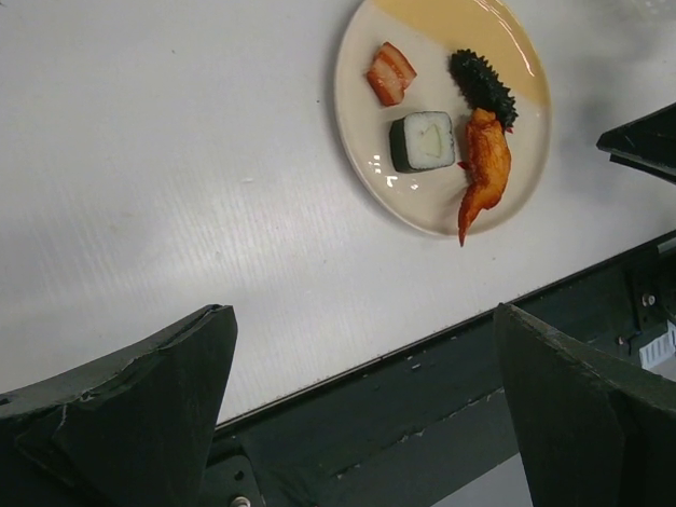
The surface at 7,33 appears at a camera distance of 26.6 cm.
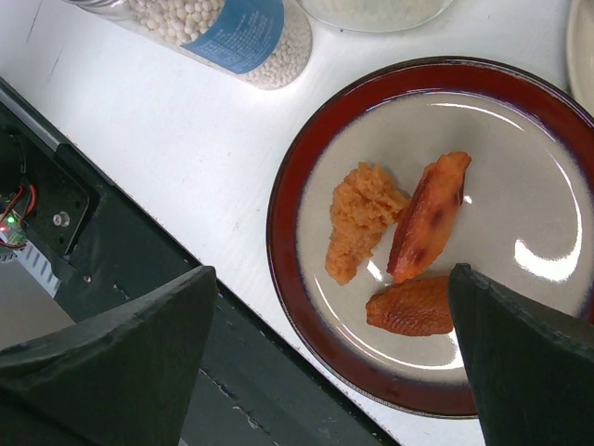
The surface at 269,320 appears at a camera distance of 29.4 cm.
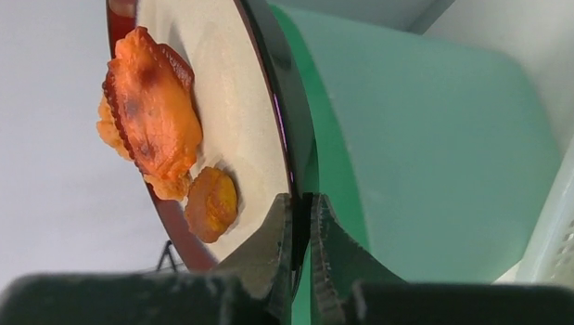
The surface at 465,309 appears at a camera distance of 3.2 cm.
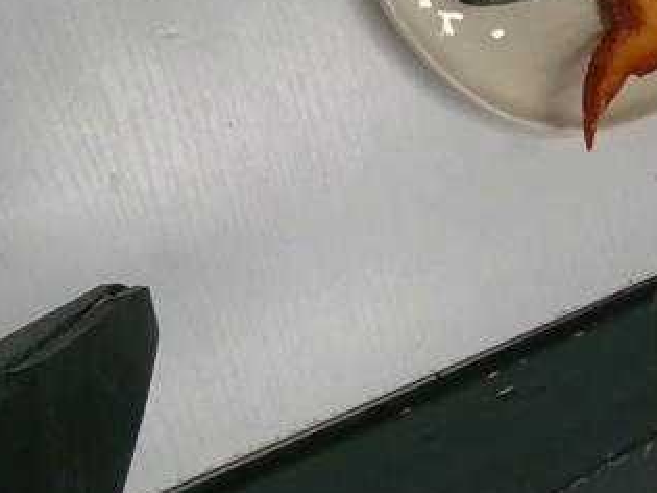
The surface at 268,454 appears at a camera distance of 34.1 cm.
